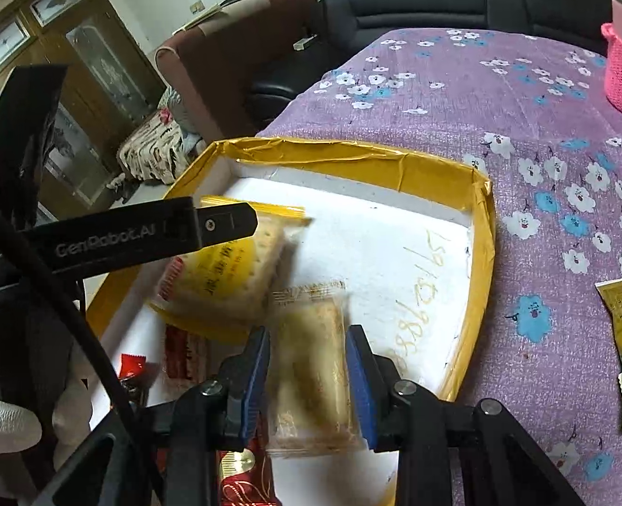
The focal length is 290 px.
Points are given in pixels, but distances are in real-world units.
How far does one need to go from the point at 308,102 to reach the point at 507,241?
255mm

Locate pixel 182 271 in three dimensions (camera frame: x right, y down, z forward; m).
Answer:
(-0.080, 0.011, 0.169)

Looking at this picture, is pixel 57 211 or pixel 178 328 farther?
pixel 57 211

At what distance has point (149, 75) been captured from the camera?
7.354 ft

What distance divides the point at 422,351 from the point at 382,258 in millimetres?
60

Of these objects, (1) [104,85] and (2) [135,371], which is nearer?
(2) [135,371]

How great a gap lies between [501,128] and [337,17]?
1.31m

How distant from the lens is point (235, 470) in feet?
0.37

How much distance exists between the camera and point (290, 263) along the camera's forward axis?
0.19m

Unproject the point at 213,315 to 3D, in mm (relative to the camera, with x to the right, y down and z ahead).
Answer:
(-55, 35, 156)

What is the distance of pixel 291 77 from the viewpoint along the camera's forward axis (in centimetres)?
102.2

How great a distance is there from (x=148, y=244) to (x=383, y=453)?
0.13 meters

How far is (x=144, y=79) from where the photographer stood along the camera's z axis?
2228mm

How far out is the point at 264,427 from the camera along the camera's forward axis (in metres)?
0.13

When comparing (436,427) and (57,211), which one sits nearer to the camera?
(436,427)

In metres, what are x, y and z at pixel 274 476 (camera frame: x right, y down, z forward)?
(-0.018, 0.113, 0.115)

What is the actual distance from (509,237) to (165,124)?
211.5 cm

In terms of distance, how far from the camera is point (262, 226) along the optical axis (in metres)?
0.18

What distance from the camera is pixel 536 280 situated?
0.421 feet

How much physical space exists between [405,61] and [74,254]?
417mm

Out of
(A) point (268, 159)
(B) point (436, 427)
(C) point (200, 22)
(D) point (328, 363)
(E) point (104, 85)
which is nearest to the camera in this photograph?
(B) point (436, 427)

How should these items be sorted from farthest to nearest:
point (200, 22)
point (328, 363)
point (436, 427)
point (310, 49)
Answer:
point (310, 49), point (200, 22), point (328, 363), point (436, 427)

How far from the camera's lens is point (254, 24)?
3.197ft
